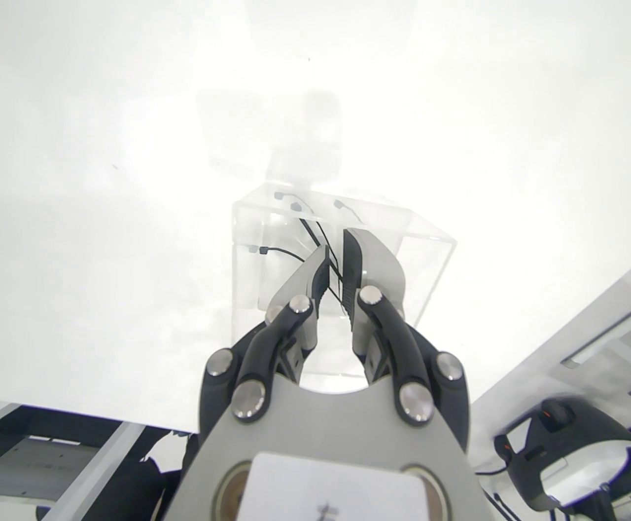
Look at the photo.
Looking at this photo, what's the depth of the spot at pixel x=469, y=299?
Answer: 166 millimeters
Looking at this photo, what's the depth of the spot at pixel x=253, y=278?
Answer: 146 millimeters
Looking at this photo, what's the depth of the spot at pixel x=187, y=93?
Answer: 101 millimeters
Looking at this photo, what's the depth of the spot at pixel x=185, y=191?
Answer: 120 millimeters
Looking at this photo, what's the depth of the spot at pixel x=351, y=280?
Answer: 105 millimeters
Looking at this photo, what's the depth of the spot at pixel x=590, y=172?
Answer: 129 millimeters
